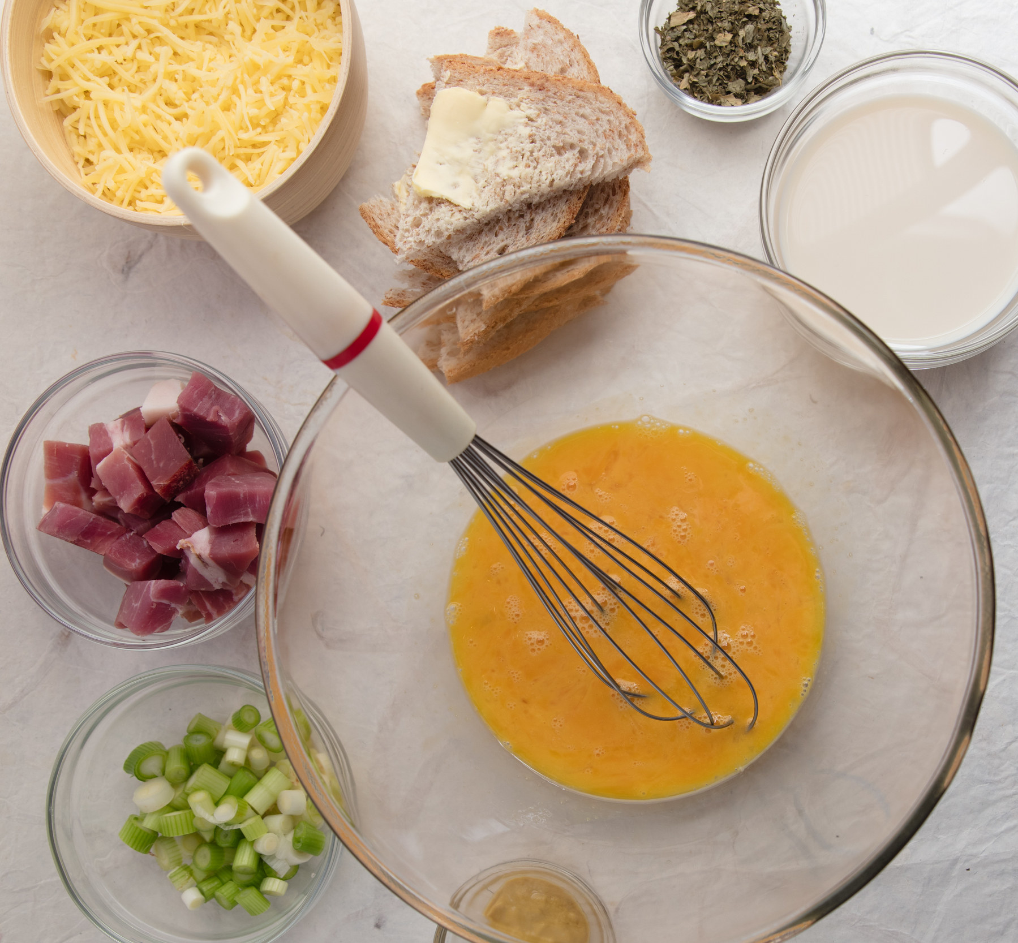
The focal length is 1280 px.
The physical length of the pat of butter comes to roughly 4 cm.
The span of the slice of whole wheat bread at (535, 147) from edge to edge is 6 cm.
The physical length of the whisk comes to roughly 26 cm.
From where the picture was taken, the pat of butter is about 45 cm away.
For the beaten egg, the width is 13 cm.
